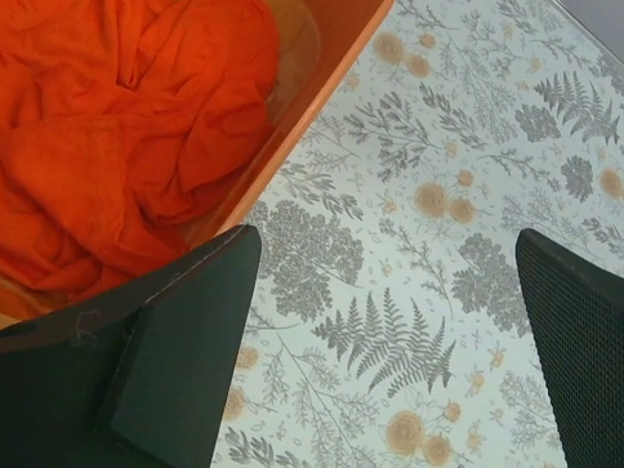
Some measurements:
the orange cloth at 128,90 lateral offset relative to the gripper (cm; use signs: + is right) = -21.1
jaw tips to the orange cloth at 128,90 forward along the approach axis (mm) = 232
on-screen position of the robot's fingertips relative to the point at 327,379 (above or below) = above
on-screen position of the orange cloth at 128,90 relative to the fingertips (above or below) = above
